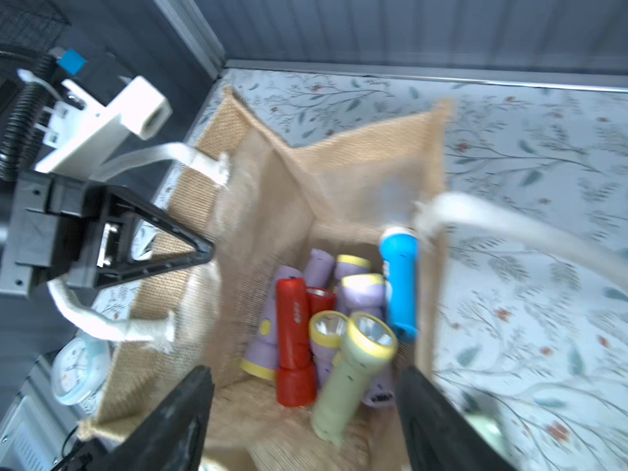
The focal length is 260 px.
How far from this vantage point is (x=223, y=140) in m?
0.210

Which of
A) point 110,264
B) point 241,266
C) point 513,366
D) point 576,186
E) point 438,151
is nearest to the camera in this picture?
point 438,151

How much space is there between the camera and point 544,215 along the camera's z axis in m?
0.329

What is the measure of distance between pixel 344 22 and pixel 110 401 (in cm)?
56.9

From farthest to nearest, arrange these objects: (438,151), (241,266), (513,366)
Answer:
(513,366) → (241,266) → (438,151)

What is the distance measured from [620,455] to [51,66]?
1.761 ft

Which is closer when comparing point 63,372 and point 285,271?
point 285,271

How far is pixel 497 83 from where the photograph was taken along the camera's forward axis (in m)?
0.401

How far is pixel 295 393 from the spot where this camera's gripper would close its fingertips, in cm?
20.3

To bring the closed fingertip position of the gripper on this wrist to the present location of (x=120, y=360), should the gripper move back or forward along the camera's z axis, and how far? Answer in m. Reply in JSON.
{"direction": "forward", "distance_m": 0.075}

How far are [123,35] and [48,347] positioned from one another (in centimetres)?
60.4

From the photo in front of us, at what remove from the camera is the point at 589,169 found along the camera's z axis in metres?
0.329

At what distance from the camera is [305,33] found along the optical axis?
1.694 ft

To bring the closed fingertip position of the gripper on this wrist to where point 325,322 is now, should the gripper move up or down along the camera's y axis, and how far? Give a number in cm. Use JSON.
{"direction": "down", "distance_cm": 3.7}

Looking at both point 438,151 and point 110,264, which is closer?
point 438,151

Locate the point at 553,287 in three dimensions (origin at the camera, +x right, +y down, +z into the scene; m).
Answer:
(0.269, 0.054, 0.304)

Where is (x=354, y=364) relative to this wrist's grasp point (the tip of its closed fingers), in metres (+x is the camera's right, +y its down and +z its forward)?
(0.037, 0.055, 0.135)

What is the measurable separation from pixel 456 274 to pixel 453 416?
30.4 cm

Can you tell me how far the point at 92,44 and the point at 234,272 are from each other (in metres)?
0.530

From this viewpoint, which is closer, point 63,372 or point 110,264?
point 110,264

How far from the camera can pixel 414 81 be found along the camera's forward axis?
44.9 centimetres

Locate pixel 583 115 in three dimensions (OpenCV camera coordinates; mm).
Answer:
(351, -145, 350)

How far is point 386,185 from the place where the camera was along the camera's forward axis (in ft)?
0.685

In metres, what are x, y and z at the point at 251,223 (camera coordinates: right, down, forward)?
(-0.061, -0.011, 0.255)

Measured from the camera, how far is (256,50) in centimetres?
61.2

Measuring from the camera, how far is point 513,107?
382 mm

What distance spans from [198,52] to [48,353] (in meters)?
0.703
